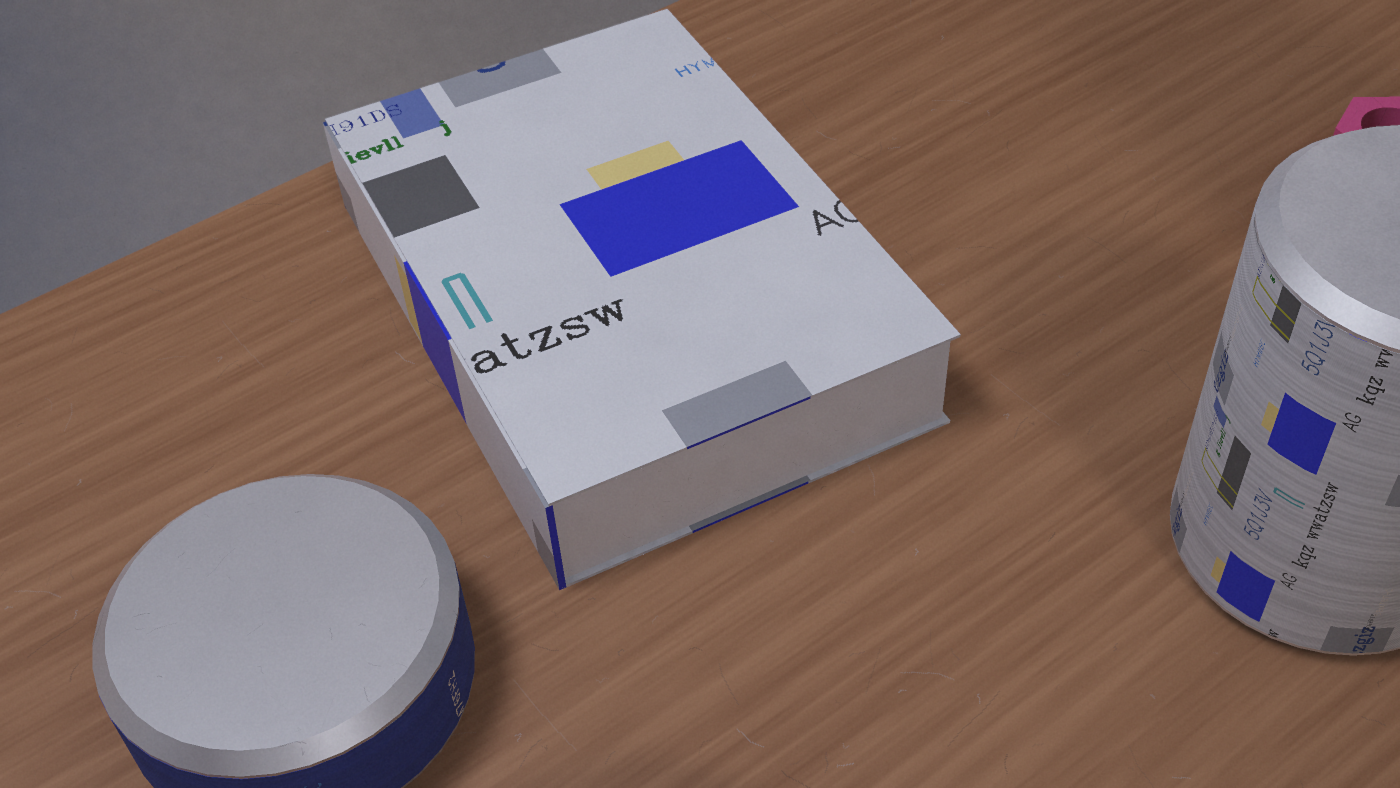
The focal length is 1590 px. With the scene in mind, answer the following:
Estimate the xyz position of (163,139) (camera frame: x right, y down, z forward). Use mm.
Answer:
(-648, -308, 1918)

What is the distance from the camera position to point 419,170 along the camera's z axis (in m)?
0.474

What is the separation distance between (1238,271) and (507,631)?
0.197 m

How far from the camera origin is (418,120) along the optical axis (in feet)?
1.611

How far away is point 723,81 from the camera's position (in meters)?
0.499

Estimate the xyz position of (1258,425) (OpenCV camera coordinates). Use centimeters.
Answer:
(12.4, 0.7, 35.3)

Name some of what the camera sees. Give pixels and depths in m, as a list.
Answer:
- book (635,290): 0.436 m

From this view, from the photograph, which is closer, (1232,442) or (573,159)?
(1232,442)

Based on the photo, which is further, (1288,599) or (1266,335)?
(1288,599)

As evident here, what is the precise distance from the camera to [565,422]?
40.3 cm

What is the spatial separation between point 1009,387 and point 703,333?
0.094m

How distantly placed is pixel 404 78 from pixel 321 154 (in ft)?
0.549

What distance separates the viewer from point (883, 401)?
42.7cm

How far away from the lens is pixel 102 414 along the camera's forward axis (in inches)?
18.09

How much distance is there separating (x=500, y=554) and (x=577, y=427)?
0.044 meters

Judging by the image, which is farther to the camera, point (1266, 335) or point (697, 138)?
point (697, 138)

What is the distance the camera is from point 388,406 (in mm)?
457

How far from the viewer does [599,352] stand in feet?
1.378
